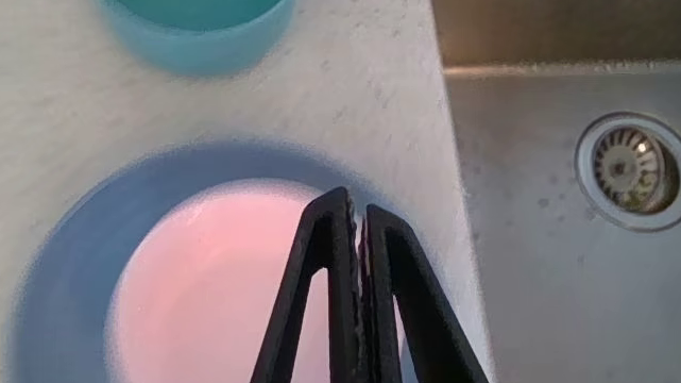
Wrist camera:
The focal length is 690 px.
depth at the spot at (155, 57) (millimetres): 342
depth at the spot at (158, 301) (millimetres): 285
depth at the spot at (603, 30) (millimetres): 631
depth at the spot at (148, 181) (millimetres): 316
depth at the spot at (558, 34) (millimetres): 627
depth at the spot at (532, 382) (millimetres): 550
